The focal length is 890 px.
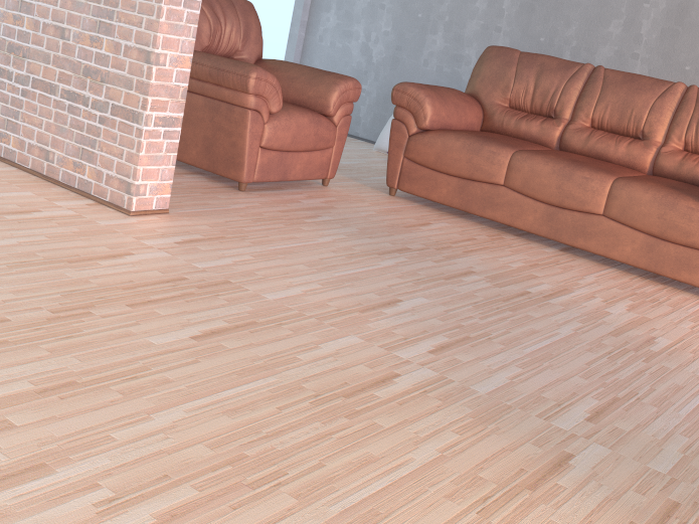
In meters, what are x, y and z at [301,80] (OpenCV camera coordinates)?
(-0.27, -1.00, 4.90)

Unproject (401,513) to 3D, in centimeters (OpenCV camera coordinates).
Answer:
(11, 50, 181)

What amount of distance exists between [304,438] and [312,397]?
22 cm

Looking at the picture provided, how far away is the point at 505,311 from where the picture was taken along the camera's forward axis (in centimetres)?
334

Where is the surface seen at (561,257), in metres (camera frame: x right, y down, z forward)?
(1.06, -0.02, 4.44)

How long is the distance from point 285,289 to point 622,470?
1.30 metres

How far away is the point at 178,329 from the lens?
252 cm

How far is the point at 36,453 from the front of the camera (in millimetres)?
1758

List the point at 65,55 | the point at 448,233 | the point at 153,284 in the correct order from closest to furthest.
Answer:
the point at 153,284 → the point at 65,55 → the point at 448,233

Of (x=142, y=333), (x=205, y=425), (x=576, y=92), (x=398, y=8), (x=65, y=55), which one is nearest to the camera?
(x=205, y=425)

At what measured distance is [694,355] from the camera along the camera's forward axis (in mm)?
3273

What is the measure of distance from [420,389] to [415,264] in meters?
1.35

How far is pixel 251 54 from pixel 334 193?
96cm

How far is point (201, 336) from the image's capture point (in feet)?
8.21

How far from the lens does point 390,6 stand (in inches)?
276

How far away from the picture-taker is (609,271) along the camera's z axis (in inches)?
172

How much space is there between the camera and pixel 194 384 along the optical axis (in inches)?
86.3

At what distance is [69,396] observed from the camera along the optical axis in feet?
6.58

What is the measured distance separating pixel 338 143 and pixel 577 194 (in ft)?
4.40

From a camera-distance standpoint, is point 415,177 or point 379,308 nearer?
point 379,308

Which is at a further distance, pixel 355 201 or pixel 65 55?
pixel 355 201

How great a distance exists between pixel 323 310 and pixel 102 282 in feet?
2.30

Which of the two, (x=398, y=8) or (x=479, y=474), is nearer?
(x=479, y=474)
